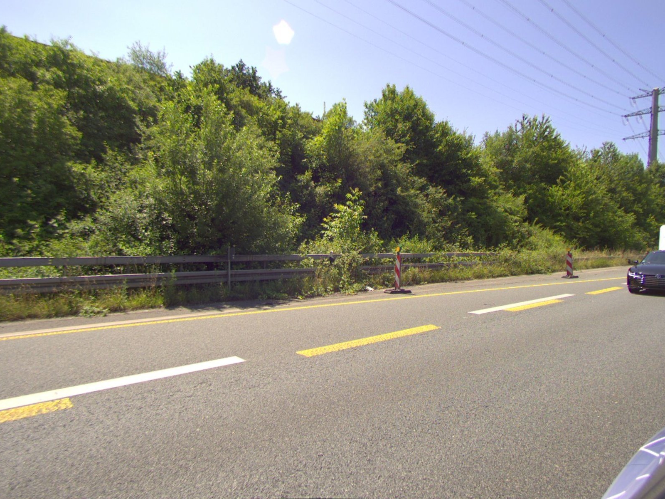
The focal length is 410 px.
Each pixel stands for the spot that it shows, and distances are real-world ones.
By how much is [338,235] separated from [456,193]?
577 inches

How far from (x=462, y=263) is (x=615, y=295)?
285 inches

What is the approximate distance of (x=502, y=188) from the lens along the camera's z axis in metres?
35.1

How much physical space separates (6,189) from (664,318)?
1599cm

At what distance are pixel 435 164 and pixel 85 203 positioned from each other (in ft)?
72.6

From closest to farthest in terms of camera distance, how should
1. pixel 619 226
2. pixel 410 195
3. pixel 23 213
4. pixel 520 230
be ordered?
pixel 23 213, pixel 410 195, pixel 520 230, pixel 619 226

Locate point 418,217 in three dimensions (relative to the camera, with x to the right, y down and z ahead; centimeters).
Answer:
(477, -172, 2294)

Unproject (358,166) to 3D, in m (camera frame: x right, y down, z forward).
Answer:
(1.29, -3.94, 20.43)

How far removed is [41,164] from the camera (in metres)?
12.1

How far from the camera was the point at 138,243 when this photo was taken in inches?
445

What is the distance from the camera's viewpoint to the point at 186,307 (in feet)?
32.0

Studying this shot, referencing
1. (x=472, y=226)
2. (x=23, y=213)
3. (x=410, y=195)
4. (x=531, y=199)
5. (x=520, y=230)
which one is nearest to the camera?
(x=23, y=213)

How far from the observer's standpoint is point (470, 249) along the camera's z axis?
2463 centimetres

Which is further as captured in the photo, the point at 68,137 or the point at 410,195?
the point at 410,195

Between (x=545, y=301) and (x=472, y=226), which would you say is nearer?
(x=545, y=301)

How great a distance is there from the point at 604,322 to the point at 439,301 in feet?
12.7

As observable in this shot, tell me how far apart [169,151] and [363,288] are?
23.5ft

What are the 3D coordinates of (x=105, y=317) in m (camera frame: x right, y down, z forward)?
(-4.66, 1.35, 8.36)

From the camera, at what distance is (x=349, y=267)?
14682mm

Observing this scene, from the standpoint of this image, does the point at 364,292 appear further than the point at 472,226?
No

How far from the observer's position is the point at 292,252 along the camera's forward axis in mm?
14318

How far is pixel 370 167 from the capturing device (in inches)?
816

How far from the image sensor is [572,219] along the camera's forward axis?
38324 mm
